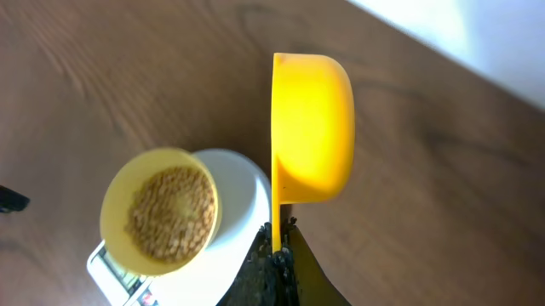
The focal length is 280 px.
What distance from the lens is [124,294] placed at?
306mm

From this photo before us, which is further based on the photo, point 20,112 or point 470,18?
point 20,112

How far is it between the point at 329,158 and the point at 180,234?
0.764 ft

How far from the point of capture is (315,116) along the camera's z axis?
0.10 meters

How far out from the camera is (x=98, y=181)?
1.205 feet

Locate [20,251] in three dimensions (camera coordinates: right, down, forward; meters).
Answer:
(-0.324, 0.130, 0.357)

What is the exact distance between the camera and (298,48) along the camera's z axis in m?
0.38

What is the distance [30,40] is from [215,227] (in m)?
0.47

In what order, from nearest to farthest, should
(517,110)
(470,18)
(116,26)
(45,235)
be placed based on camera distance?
(470,18) → (517,110) → (45,235) → (116,26)

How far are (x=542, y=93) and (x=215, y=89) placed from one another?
376 mm

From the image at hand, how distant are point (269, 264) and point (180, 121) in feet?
1.09

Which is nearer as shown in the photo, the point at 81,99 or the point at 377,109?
the point at 377,109

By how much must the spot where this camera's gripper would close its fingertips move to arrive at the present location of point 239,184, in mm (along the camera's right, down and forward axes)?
(-32, 1, 201)

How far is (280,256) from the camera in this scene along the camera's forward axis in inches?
2.94

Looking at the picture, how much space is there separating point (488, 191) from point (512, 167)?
39 mm

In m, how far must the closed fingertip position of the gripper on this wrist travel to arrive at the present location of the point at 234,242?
0.20

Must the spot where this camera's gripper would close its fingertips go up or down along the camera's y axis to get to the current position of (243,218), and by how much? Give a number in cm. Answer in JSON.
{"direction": "down", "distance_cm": 3.5}

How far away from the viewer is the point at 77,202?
1.192 ft

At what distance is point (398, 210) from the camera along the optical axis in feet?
1.00

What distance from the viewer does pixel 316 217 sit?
315 millimetres

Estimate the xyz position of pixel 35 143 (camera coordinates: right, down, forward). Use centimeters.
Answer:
(-34.1, -1.2, 39.8)

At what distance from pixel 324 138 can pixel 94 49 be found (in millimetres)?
470

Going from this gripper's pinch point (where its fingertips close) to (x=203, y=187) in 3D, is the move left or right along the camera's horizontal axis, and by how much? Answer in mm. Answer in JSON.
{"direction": "left", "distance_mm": 70}

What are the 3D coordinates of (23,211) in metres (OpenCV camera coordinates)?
(-0.335, 0.081, 0.371)

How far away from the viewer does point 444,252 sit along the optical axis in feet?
0.94

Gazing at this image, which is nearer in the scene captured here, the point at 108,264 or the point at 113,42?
the point at 108,264

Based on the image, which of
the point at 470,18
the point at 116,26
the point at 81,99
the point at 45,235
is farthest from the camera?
the point at 116,26
